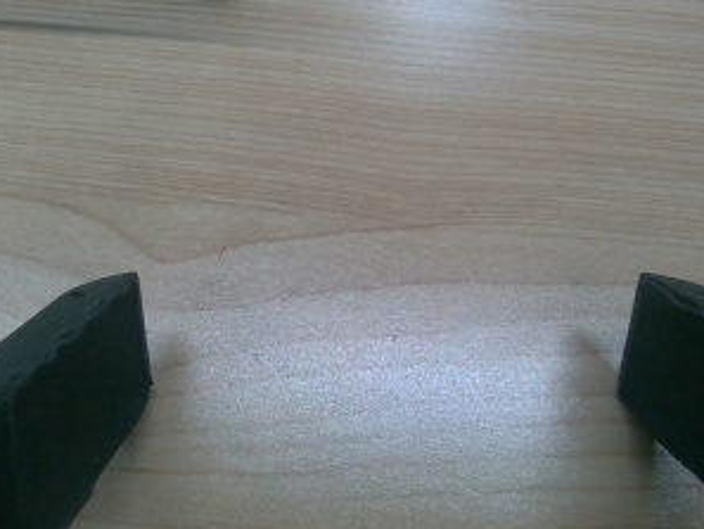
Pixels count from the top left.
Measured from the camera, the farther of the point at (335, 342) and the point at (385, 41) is the point at (385, 41).
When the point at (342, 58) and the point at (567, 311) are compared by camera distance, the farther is the point at (342, 58).
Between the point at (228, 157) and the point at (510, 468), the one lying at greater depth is the point at (228, 157).
